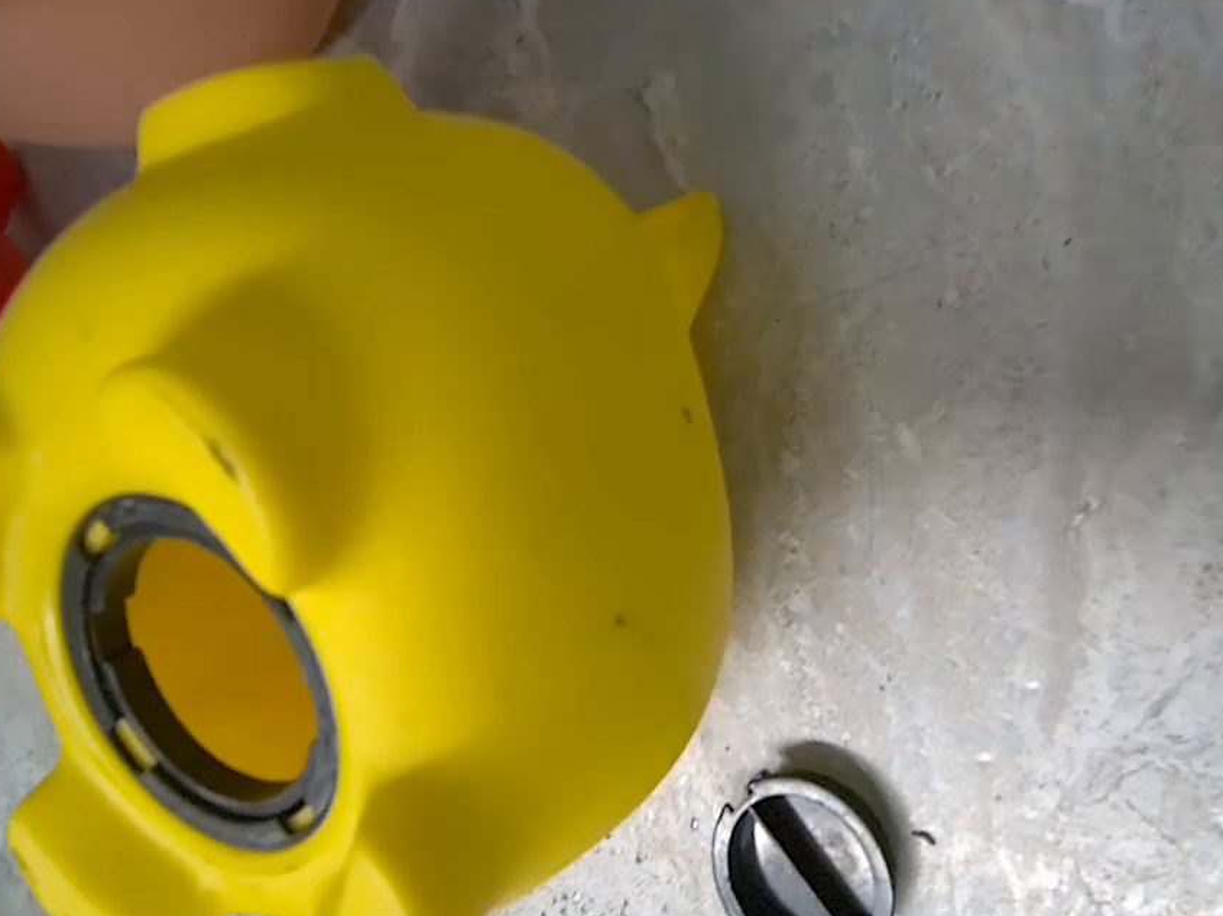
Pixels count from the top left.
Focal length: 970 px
<question>Would the centre of the photo get closer to the yellow piggy bank if the yellow piggy bank were nudged slightly leftward?
A. yes B. no</question>
<answer>B</answer>
<question>Moving the yellow piggy bank the least distance sideways to touch a side border, which border, left or right, would it touch?
A. right B. left</question>
<answer>B</answer>
